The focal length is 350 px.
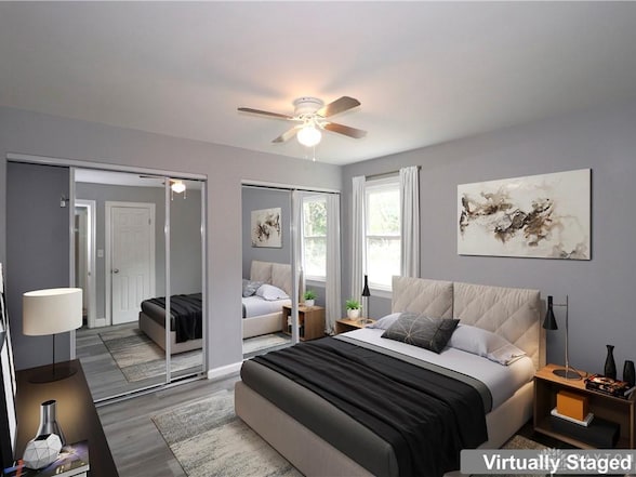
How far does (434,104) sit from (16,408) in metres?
3.48

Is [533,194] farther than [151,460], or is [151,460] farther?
[533,194]

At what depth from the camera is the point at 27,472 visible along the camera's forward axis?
1.35m

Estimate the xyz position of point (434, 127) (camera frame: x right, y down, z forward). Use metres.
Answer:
(1.13, -1.09, 3.41)

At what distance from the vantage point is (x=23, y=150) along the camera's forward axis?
283cm

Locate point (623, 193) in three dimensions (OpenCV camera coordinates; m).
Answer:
(2.45, -0.37, 2.84)

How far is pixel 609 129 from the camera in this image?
2.89m

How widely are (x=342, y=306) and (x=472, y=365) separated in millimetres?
2609

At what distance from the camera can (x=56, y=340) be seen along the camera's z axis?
3.04 meters

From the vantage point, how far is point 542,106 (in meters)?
2.91

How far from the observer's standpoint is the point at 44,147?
2929 millimetres

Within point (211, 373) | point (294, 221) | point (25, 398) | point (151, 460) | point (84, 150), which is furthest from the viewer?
point (294, 221)

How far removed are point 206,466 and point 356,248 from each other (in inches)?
128

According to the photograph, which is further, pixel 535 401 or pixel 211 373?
pixel 211 373

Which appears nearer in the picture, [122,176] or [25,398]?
[25,398]

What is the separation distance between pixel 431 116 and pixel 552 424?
2.70 m

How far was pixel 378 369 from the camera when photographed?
270 cm

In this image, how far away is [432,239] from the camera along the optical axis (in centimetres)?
416

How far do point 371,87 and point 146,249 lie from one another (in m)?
2.73

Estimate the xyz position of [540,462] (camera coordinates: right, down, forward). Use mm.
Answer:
(1565, 1577, 2475)

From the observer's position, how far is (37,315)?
2264 millimetres

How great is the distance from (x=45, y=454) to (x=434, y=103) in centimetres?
316

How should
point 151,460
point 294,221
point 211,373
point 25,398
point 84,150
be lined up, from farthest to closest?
point 294,221 > point 211,373 > point 84,150 > point 151,460 > point 25,398
